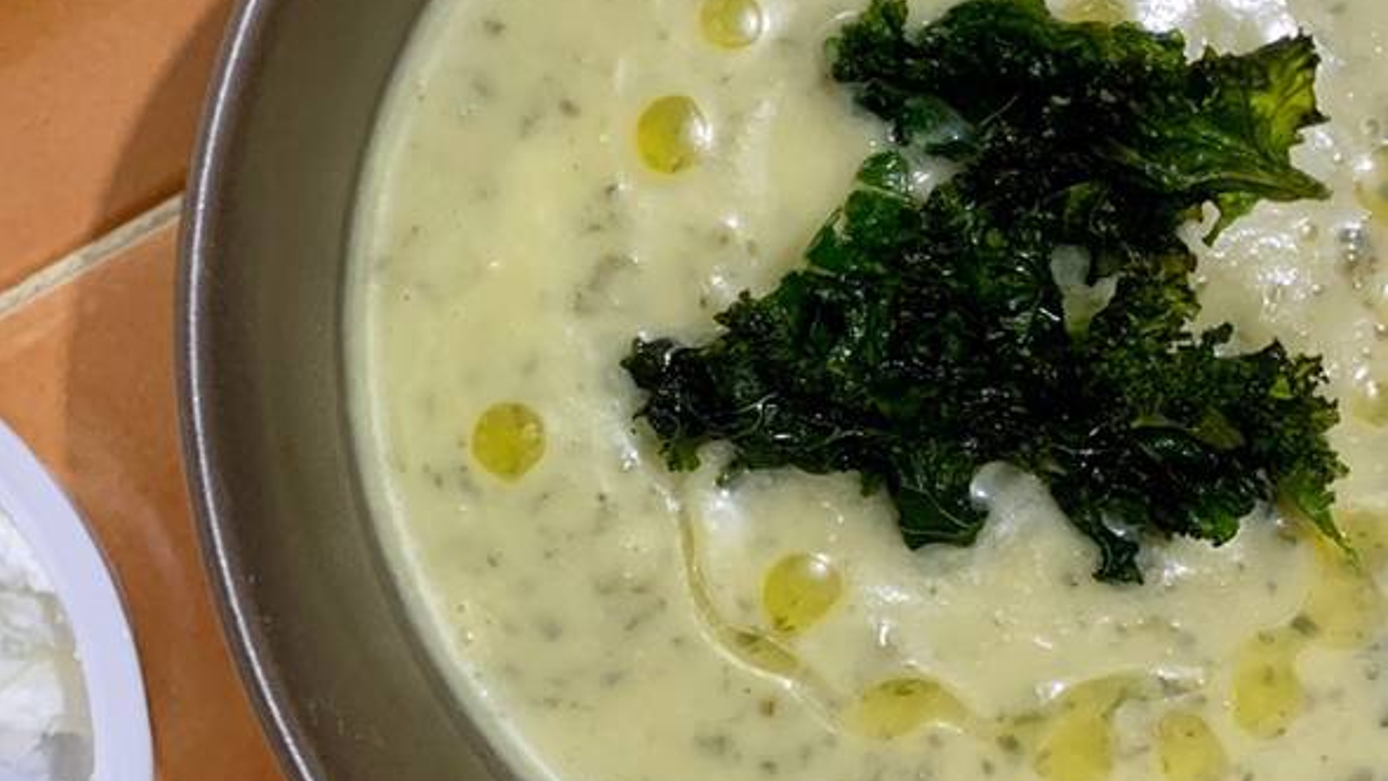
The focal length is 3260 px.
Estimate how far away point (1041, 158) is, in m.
0.396
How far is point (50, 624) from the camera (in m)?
0.447
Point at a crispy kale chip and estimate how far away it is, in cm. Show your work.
Position in the image: (1026, 288)
Edges: (652, 422), (1323, 189)
Span in pixels = √((1323 − 652)² + (422 − 189)²) = 710 px
True span ≈ 8.6 cm
Depth = focal length × true span / span in pixels = 3260 × 8.6 / 710 = 39.5 cm
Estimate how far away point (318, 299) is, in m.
0.411
